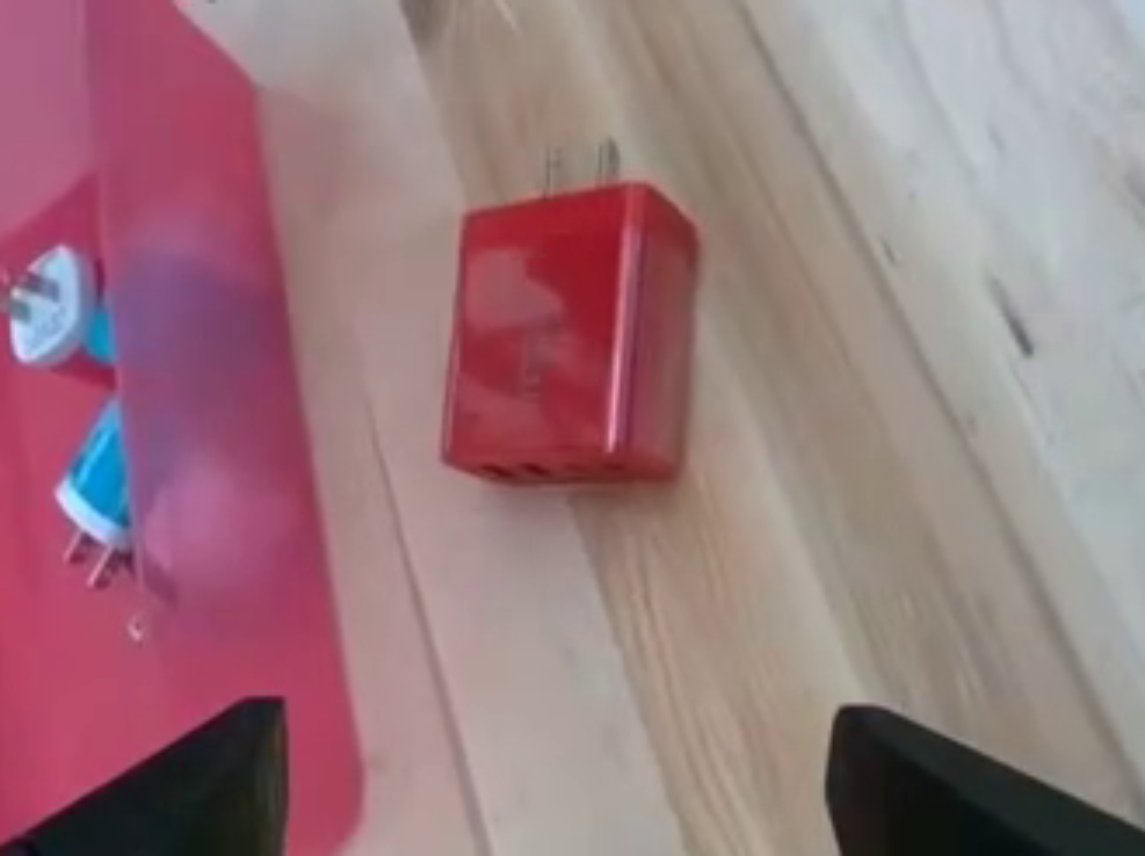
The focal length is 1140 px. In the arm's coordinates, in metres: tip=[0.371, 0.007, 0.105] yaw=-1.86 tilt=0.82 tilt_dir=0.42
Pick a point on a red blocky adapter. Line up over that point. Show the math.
Red blocky adapter: at (575, 283)
Going straight down, the gripper lands at: (905, 784)
Gap right in the image ~ -0.048 m
Gap up in the image ~ 0.101 m
Image right, in the arm's axes = (cos(yaw), sin(yaw)) = (cos(-1.86), sin(-1.86)) = (-0.285, -0.958)
Image up, in the arm's axes = (-sin(yaw), cos(yaw)) = (0.958, -0.285)
Move = gap right * image right + gap up * image up = -0.048 * (-0.285, -0.958) + 0.101 * (0.958, -0.285) = (0.110, 0.017) m
Target = tip + move = (0.371, 0.007) + (0.110, 0.017) = (0.481, 0.024) m
Distance to move = sqrt(0.110**2 + 0.017**2) = 0.111 m
Lined up before moving (within 0.02 m)? 0.111 >= 0.02, so no
